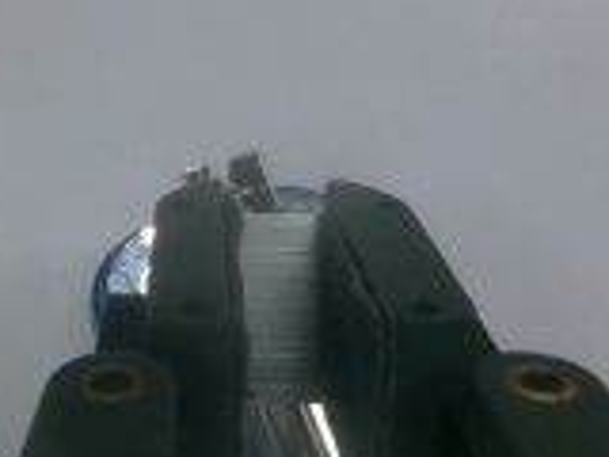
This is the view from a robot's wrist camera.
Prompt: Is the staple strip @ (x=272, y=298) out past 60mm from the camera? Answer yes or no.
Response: yes

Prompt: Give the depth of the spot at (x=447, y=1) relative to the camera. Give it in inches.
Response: 8.6

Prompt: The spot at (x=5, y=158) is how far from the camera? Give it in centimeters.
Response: 18.6

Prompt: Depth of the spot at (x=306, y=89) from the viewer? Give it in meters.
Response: 0.202

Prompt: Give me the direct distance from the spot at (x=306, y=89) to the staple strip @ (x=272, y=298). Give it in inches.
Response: 4.6

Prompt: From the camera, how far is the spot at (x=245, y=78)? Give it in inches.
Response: 8.0

